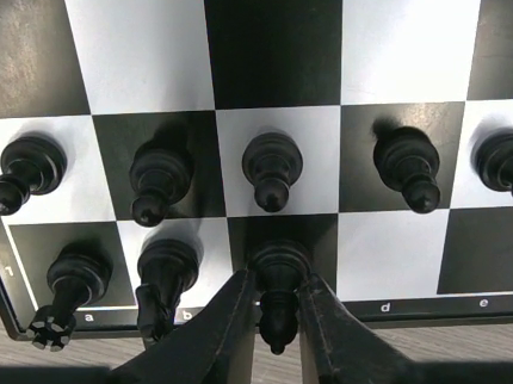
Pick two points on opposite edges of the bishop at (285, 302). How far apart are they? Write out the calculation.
True size ≈ 2.9 cm
Opposite edges: (274, 241), (292, 339)
Apparent size = √((292 − 274)² + (339 − 241)²) = 100 px
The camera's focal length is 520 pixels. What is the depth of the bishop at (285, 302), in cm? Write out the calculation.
Distance from the camera = focal length × true size ÷ apparent size = 520 × 2.9 ÷ 100 = 15.1 cm
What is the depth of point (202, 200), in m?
0.14
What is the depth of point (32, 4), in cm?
11.6
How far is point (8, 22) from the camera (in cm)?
11.8
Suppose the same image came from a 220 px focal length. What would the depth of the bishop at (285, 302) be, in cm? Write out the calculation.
Distance from the camera = focal length × true size ÷ apparent size = 220 × 2.9 ÷ 100 = 6.4 cm
